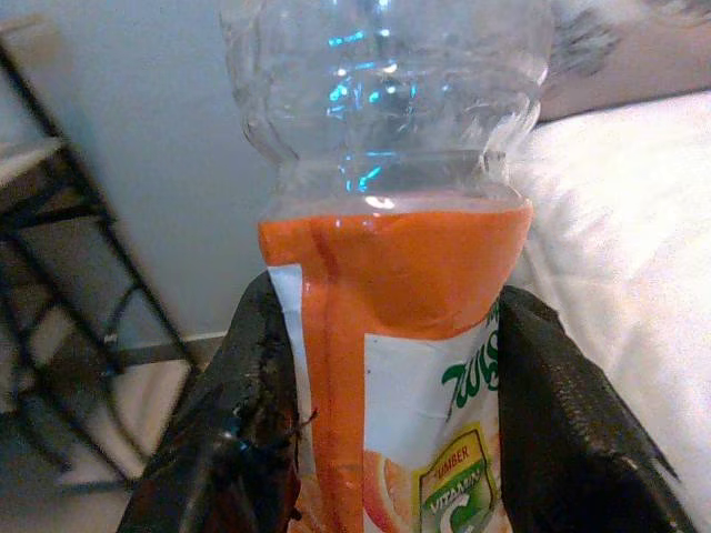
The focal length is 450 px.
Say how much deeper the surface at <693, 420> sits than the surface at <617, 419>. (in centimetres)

It's 22.1 centimeters farther away.

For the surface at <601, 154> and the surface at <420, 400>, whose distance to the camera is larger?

Looks like the surface at <601, 154>.

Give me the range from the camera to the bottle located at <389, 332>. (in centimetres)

6.3 centimeters, roughly.

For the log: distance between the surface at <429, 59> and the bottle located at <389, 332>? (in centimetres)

~4.3 centimeters

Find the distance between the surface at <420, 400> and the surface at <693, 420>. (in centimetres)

Looks like 30.3 centimeters.

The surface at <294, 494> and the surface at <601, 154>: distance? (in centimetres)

Approximately 53.8 centimeters.

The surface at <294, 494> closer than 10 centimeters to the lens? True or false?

True.

